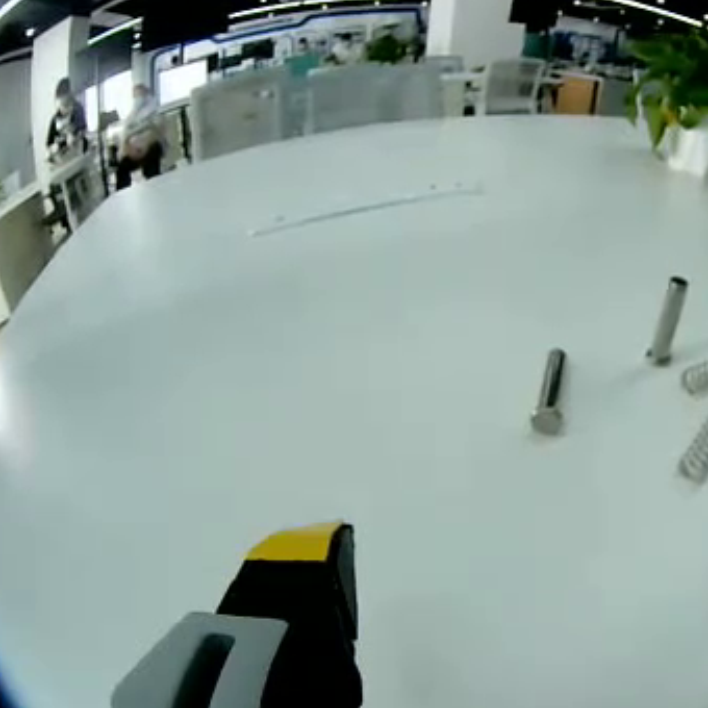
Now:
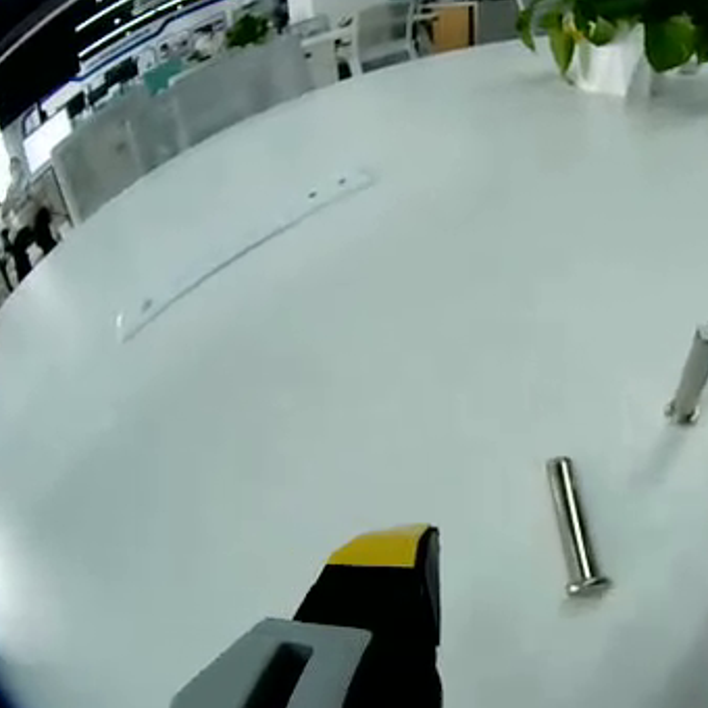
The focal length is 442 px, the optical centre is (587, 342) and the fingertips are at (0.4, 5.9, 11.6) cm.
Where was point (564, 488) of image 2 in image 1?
[553, 363]
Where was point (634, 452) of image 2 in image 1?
[617, 369]
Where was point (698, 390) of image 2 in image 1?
[670, 336]
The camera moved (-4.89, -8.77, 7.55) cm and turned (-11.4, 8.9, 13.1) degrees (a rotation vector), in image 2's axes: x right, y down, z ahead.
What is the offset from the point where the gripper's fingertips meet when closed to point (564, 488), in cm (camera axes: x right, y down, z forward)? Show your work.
Match in image 1: (553, 363)
Lens distortion: small
With the camera's turn undone = (553, 363) rotated by (11.4, -8.9, -13.1) degrees = (478, 290)
Parallax in y = 290 − 488 = -198 px
Pixels from centre = 290 − 342 = -52 px
Depth = (focal length × move down − pixels from centre × move ahead) / parallax = (442 × (-8.77) − (-52) × 7.55) / (-198) = (-3876.34 − (-392.6)) / (-198) = -3483.74 / (-198) = 17.6 cm
Right of the camera ≈ -1.0 cm
Down from the camera ≈ 6.0 cm
From the fingertips = (right, down, depth) − fingertips = (-1.0, 6.0, 17.6) − (0.4, 5.9, 11.6) = (-1.4, 0.1, 6.0) cm
Between the fingers? no
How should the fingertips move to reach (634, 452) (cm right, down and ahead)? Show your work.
Match in image 1: (617, 369)
Lens distortion: small
With the camera's turn undone = (617, 369) rotated by (11.4, -8.9, -13.1) degrees = (544, 282)
Parallax in y = 282 − 452 = -170 px
Pixels from centre = 282 − 342 = -60 px
Depth = (focal length × move down − pixels from centre × move ahead) / parallax = (442 × (-8.77) − (-60) × 7.55) / (-170) = (-3876.34 − (-453)) / (-170) = -3423.34 / (-170) = 20.1 cm
Right of the camera ≈ 2.2 cm
Down from the camera ≈ 5.2 cm
From the fingertips = (right, down, depth) − fingertips = (2.2, 5.2, 20.1) − (0.4, 5.9, 11.6) = (1.8, -0.7, 8.5) cm
Between the fingers? no
